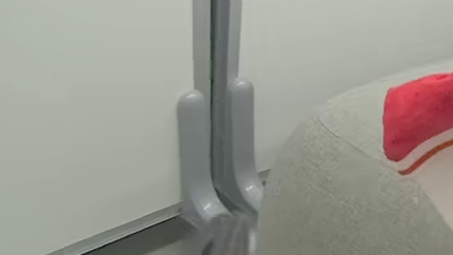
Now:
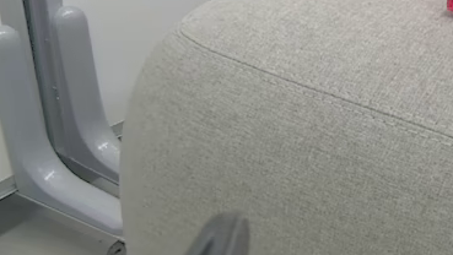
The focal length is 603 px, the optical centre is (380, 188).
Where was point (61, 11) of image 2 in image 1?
[236, 82]
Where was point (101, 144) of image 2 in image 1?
[248, 186]
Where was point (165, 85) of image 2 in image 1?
[300, 155]
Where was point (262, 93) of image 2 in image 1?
[364, 172]
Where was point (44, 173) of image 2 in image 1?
[204, 203]
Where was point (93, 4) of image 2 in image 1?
[261, 77]
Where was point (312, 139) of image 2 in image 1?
[394, 210]
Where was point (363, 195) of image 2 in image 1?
out of view
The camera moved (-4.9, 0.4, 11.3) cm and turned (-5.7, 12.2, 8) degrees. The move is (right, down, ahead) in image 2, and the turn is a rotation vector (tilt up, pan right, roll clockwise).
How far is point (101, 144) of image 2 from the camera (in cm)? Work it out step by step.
Match in image 1: (248, 186)
Lens distortion: small
Corrected for the turn = (248, 186) rotated by (5.7, -12.2, -8) degrees = (101, 153)
Parallax in y = 153 - 144 = 9 px, too small to triangulate
Depth ≈ 71.1 cm
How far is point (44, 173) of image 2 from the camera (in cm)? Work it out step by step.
Match in image 1: (204, 203)
Lens distortion: small
Corrected for the turn = (204, 203) rotated by (5.7, -12.2, -8) degrees = (53, 178)
Parallax in x = 53 - 44 = 9 px, too small to triangulate
Depth ≈ 65.2 cm
